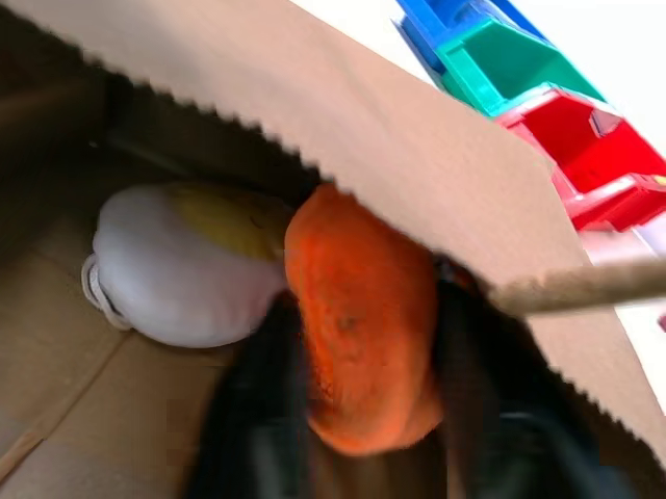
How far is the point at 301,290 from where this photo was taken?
91 mm

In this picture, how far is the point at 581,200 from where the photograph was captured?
1.256ft

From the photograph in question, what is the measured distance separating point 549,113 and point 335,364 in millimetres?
445

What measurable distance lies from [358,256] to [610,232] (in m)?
0.542

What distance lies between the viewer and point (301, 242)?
3.67 inches

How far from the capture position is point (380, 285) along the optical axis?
0.277 ft

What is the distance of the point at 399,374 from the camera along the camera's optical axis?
77 millimetres

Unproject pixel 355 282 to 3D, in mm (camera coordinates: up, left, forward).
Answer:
(-7, -6, 87)

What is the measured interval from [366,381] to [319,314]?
0.016 metres

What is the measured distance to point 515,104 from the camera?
0.407 metres

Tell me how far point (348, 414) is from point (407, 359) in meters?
0.017

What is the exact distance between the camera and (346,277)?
88 mm

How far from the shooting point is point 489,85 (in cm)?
44.4

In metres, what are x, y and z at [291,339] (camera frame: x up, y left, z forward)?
(-0.016, 0.006, 0.072)

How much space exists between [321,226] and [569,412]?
58mm

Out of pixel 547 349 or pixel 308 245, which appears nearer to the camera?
pixel 547 349

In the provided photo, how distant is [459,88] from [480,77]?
0.080ft

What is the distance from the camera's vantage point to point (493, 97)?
43.8cm

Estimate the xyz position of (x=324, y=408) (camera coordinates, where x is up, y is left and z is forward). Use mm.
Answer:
(-32, 1, 82)

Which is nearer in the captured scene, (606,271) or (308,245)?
(606,271)

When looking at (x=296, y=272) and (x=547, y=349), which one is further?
(x=296, y=272)
